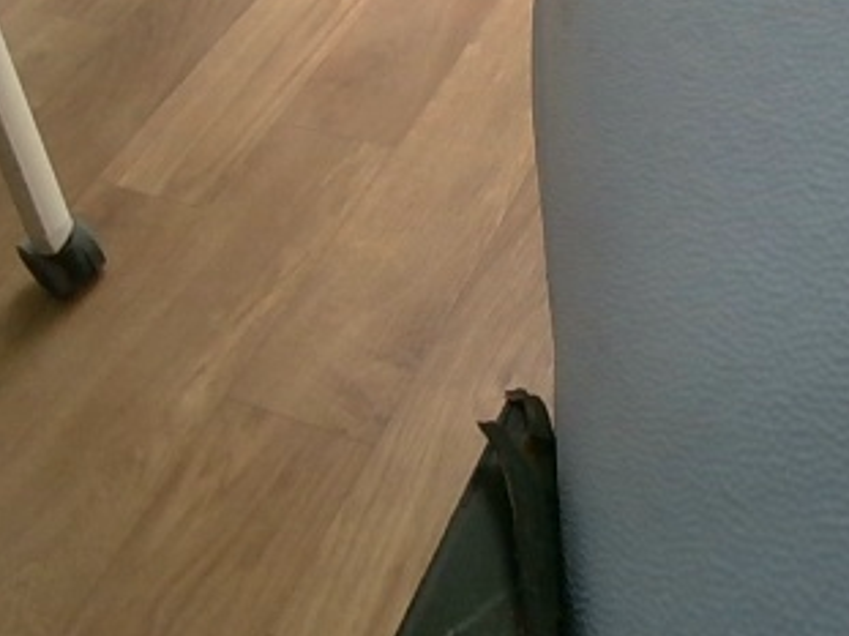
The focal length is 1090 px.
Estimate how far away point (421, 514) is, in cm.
61.8
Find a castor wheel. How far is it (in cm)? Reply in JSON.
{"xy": [66, 271], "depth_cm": 75.5}
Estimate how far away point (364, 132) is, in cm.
86.0
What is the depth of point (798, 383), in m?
0.065
